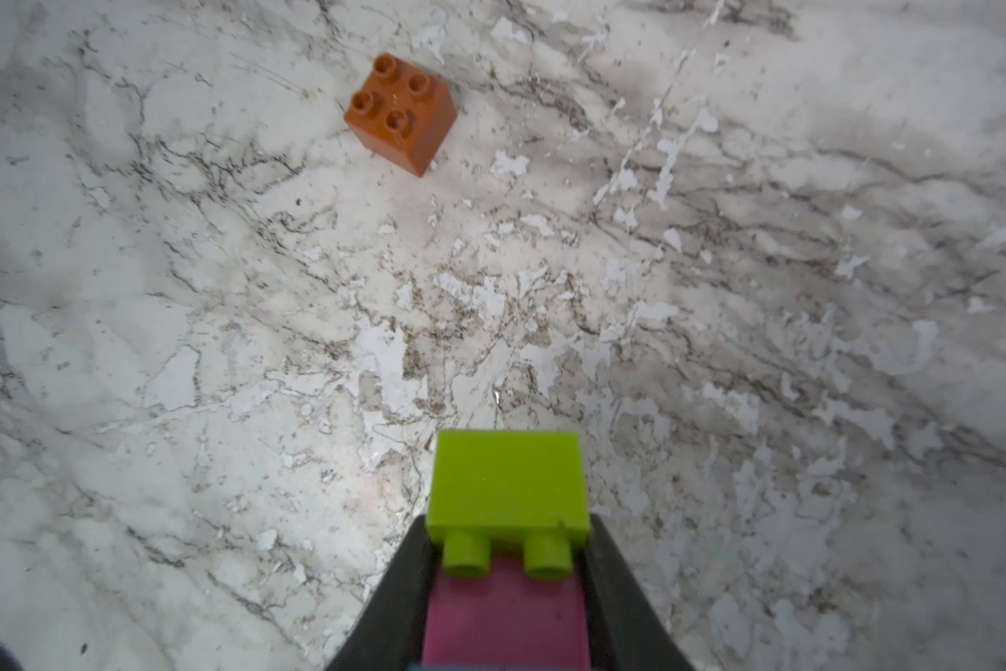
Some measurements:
Question: What's the z-distance of the orange brick at (401, 115) from the camera?
Options: 15.2 cm | 2.7 cm | 8.6 cm | 4.8 cm
Answer: 15.2 cm

Question: Measure the lime green studded plastic brick at (507, 484) for me, longest side.
Options: 3.1 cm | 1.7 cm | 5.9 cm | 11.2 cm
Answer: 3.1 cm

